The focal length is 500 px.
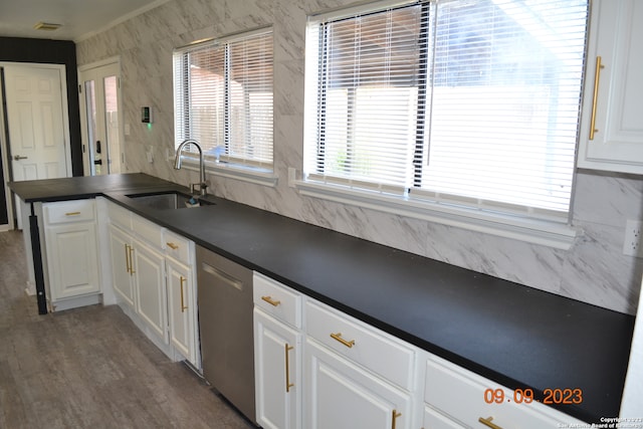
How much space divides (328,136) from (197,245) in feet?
2.98

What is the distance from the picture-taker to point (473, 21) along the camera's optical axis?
77.1 inches

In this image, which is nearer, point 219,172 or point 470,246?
point 470,246

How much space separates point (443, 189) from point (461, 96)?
39cm

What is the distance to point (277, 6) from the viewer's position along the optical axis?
2916mm

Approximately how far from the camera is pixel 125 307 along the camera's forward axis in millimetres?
3807

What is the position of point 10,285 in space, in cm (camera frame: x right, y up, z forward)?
(-269, -62, 434)

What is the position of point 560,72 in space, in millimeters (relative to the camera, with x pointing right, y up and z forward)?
(813, 482, 1705)

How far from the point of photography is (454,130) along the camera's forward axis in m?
2.08

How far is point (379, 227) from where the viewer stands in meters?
2.44

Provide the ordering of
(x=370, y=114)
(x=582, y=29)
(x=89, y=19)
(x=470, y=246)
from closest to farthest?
1. (x=582, y=29)
2. (x=470, y=246)
3. (x=370, y=114)
4. (x=89, y=19)

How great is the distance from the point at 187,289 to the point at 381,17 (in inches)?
66.7

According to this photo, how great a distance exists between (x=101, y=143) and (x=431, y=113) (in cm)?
506

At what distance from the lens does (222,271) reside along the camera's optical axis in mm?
2369

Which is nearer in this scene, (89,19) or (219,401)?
(219,401)

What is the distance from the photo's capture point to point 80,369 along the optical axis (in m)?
2.97

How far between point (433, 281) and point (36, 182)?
383 cm

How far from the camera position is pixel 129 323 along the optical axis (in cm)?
364

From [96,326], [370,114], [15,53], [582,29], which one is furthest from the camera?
[15,53]

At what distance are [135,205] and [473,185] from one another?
229cm

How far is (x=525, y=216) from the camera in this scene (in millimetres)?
1854

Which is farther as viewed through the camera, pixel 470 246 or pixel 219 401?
pixel 219 401

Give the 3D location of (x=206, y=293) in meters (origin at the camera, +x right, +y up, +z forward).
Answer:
(-0.58, -0.40, 2.54)
